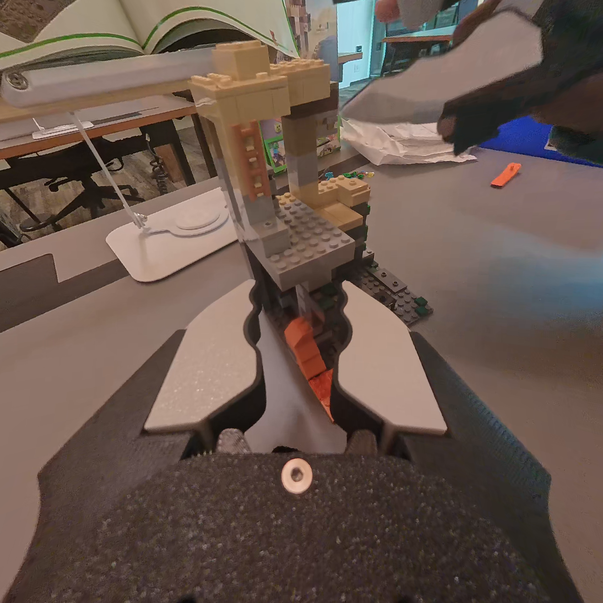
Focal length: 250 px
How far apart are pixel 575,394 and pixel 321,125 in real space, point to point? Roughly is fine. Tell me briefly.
Between pixel 575,394 and pixel 321,125, the distance is 24 centimetres.
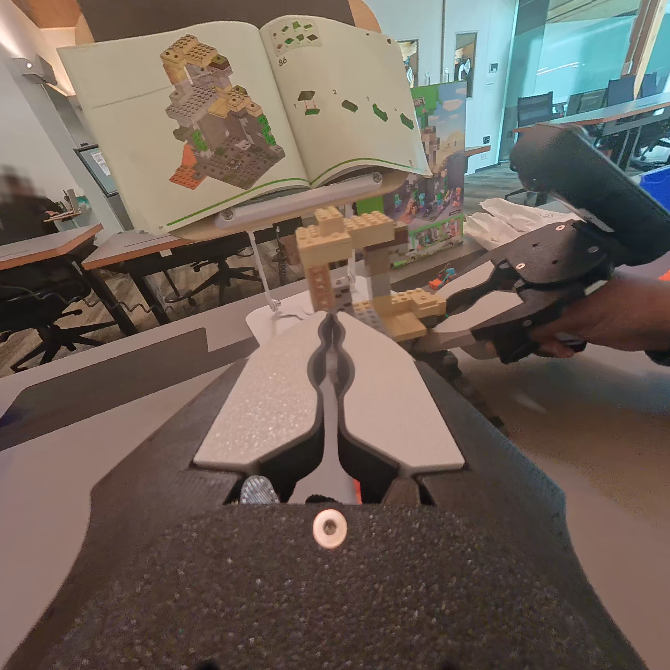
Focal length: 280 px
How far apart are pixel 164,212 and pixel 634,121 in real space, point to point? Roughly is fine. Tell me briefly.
Between pixel 164,212 and pixel 634,121, the distance is 376 centimetres.
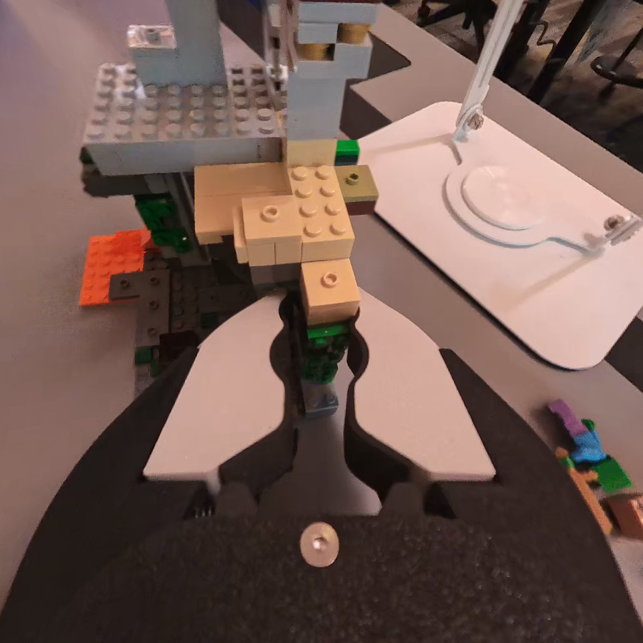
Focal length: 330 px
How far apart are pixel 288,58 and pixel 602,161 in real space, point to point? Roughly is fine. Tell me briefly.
Between pixel 288,58 and pixel 602,161, the distance is 34 centimetres.
